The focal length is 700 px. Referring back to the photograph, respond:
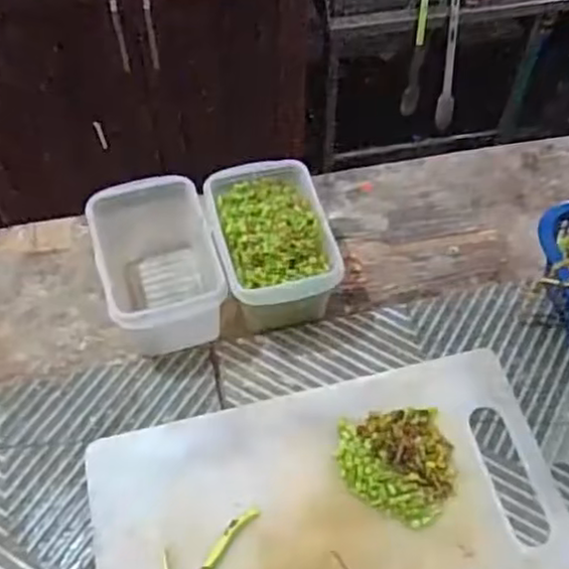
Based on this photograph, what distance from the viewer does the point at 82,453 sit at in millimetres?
631

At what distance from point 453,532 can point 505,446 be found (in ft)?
0.316

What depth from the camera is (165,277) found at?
29.66 inches

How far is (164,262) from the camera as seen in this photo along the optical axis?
763 mm

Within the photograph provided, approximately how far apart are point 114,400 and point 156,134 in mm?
894

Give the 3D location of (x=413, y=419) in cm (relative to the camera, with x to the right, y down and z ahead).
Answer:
(11.8, 12.3, 62.8)

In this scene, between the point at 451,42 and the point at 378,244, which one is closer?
the point at 378,244

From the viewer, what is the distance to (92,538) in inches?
23.32

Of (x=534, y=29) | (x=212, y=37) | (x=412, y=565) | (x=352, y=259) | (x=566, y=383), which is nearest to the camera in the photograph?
(x=412, y=565)

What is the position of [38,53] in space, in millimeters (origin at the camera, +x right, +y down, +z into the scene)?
(-464, -436, 1378)

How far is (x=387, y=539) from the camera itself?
58.0 cm

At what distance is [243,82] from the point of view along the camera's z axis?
142.5cm

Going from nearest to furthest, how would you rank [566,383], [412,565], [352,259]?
1. [412,565]
2. [566,383]
3. [352,259]

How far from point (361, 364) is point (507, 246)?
0.731 ft

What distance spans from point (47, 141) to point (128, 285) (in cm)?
84.7

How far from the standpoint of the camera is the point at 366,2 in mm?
1388

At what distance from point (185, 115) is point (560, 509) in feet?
3.563

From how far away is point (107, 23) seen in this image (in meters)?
1.338

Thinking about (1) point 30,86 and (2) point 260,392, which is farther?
(1) point 30,86

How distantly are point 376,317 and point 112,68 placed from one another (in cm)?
92.3

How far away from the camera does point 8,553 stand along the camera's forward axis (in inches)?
23.24

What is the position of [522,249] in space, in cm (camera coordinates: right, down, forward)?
(26.0, -3.8, 75.5)

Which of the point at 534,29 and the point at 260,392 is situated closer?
the point at 260,392
